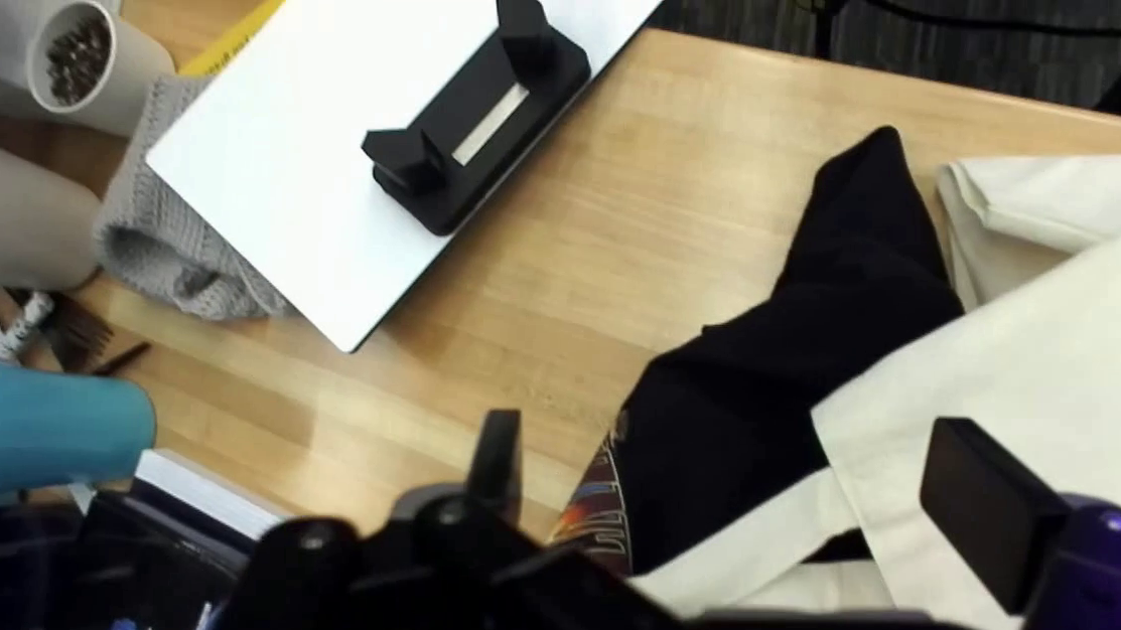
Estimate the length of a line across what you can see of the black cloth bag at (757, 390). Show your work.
Real size ≈ 21.5 cm
Edge pixels: (630, 535), (923, 203)
Apparent size = √((923 − 630)² + (535 − 203)²) = 443 px
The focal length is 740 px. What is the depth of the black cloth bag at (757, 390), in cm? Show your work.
Depth = focal length × real size / apparent size = 740 × 21.5 / 443 = 35.9 cm
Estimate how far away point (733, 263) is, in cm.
41.3
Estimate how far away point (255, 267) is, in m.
0.452
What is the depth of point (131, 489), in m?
0.483
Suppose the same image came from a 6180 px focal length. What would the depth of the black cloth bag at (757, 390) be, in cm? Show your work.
Depth = focal length × real size / apparent size = 6180 × 21.5 / 443 = 299.9 cm
